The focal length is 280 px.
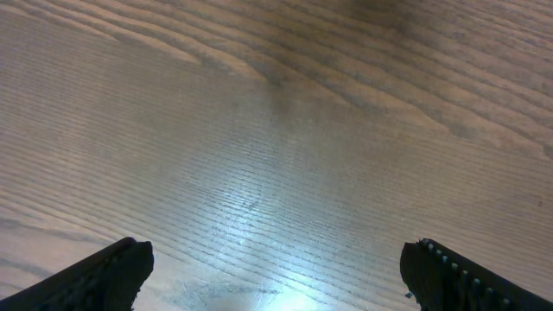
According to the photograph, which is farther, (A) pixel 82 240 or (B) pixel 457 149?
(A) pixel 82 240

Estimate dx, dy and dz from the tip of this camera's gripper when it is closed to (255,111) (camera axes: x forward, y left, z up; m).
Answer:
(0.150, 0.019, 0.072)

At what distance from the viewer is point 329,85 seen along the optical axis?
0.239 metres

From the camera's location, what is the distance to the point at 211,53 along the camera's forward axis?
0.242 meters

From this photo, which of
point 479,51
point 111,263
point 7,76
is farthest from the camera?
point 7,76

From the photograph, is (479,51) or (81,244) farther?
(81,244)

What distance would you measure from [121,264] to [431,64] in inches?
10.03

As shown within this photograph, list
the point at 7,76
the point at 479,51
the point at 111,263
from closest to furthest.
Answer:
the point at 111,263 < the point at 479,51 < the point at 7,76

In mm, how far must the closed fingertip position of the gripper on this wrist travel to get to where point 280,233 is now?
166

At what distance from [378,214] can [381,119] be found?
8.4 cm

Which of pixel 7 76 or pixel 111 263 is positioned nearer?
pixel 111 263

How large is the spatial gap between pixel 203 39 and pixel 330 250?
0.218 m

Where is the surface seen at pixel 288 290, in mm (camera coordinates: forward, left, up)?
(263, -9, -127)

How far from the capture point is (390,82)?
23.6 cm

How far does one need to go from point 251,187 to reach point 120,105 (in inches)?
5.49

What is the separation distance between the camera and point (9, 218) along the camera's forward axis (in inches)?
10.66

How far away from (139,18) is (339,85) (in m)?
0.182

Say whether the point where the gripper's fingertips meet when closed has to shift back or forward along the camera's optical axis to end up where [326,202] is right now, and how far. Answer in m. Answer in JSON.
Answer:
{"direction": "forward", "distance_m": 0.156}

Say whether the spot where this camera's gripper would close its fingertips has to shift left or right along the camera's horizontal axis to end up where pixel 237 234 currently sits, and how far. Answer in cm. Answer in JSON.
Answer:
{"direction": "left", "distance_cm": 3.7}

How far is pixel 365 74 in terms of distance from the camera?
237 mm

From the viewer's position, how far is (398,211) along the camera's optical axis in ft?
0.815

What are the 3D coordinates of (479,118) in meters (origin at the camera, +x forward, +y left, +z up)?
(0.235, -0.170, 0.031)

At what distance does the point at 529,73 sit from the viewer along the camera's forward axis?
0.229 metres

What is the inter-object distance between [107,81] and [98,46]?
3.2 centimetres

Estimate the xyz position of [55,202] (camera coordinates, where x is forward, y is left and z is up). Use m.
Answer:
(0.266, 0.214, -0.045)

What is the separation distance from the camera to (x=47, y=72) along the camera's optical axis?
0.252m

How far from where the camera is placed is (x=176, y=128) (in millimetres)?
251
